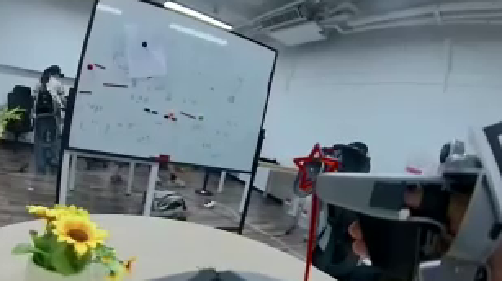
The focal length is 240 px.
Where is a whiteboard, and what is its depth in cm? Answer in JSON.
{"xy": [174, 92], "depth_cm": 137.0}
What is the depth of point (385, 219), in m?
0.170
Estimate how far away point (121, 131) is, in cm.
127.8
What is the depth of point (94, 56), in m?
1.157
